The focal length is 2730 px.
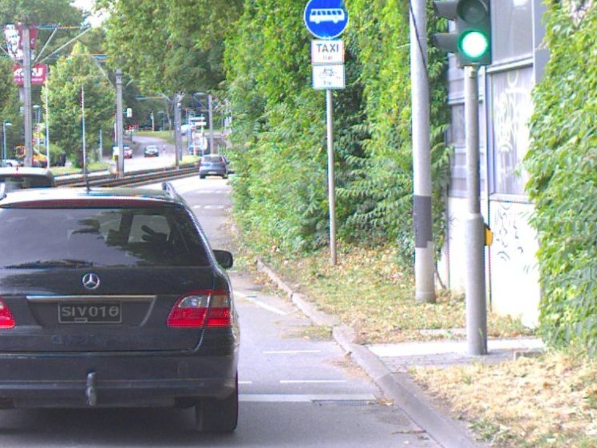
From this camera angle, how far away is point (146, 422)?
49.2ft

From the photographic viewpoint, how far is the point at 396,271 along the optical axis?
34142mm

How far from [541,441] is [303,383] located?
631cm

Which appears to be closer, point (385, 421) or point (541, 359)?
point (385, 421)

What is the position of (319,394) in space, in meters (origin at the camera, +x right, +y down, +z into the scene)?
(0.15, 1.21, 19.67)

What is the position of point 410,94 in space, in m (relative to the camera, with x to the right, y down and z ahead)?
(1.25, -1.44, 30.75)

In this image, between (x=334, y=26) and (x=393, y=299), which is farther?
(x=334, y=26)

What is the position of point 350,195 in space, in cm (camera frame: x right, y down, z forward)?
(72, -39, 3743)

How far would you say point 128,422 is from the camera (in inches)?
587

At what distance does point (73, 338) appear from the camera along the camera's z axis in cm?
1478

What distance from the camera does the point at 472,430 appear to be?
15.7 m

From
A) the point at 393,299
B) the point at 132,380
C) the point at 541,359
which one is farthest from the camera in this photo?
the point at 393,299

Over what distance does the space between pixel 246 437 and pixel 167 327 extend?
1436 mm

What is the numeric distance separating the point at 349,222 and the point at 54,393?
2385cm

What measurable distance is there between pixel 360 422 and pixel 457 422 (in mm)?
1544

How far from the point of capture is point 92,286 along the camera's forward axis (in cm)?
1483

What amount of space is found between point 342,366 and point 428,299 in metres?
7.38

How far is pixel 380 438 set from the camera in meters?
16.7

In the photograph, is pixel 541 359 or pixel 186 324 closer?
pixel 186 324

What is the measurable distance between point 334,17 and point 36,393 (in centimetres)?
2115

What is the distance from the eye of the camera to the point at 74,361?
14.8 meters

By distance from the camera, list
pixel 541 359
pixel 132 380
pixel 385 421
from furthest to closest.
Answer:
pixel 541 359
pixel 385 421
pixel 132 380

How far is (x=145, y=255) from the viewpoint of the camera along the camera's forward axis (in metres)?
15.6
